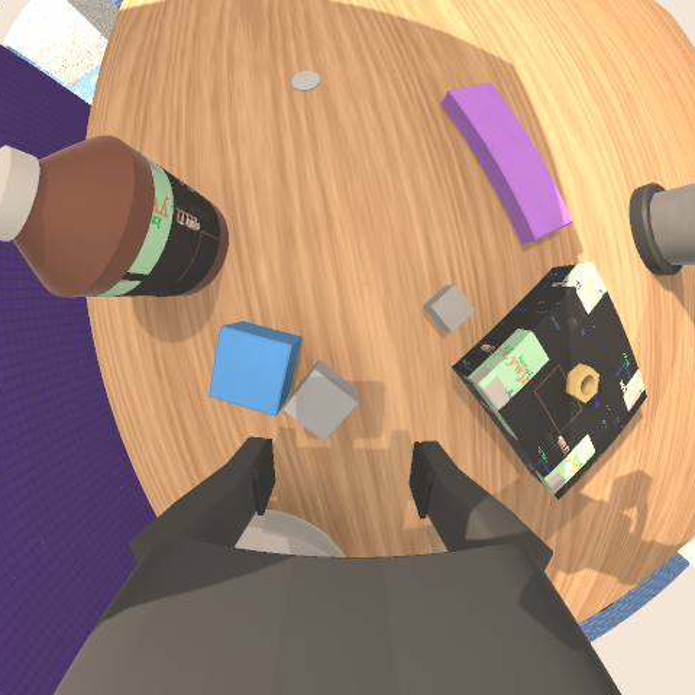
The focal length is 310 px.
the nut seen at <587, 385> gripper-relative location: right 15 cm / up 2 cm / forward 2 cm
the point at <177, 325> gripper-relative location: left 11 cm / up 5 cm / forward 7 cm
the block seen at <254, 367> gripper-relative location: left 5 cm / up 4 cm / forward 3 cm
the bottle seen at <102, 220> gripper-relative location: left 8 cm / up 10 cm / back 3 cm
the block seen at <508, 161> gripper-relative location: right 11 cm / up 16 cm / forward 6 cm
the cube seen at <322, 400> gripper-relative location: left 1 cm / up 1 cm / forward 4 cm
